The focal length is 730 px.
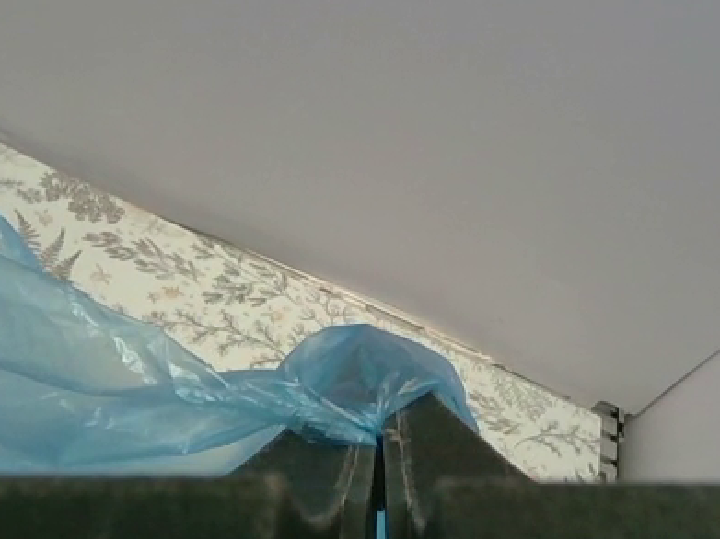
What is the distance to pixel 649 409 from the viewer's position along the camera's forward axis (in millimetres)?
741

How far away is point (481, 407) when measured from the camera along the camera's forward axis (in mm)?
695

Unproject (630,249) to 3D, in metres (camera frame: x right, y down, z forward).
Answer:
(0.235, -0.018, 0.617)

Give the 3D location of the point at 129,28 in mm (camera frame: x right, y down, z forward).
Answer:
(-183, -192, 580)

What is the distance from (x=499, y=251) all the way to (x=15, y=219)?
1.406 ft

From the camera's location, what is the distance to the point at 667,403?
2.343 feet

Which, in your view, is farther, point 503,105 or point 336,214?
point 336,214

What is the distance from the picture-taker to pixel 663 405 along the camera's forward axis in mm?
719

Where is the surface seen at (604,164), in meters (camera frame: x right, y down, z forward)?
(0.194, -0.083, 0.565)

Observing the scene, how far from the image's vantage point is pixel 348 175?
63.4 centimetres

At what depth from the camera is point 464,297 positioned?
0.707 meters

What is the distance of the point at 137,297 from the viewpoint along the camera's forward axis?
2.089 ft

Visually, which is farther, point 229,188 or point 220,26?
point 229,188

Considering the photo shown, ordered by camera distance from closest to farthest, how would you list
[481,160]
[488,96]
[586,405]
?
[488,96] → [481,160] → [586,405]

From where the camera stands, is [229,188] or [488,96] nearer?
[488,96]

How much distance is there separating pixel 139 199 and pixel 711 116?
503mm

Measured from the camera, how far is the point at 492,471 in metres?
0.082

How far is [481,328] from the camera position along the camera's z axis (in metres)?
0.733

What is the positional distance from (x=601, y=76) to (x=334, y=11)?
200 millimetres

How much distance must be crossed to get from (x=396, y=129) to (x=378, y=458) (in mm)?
518

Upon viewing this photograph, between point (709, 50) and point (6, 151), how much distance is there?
0.603m

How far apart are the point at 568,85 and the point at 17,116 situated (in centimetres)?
49.3

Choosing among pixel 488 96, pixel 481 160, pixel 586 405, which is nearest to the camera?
pixel 488 96
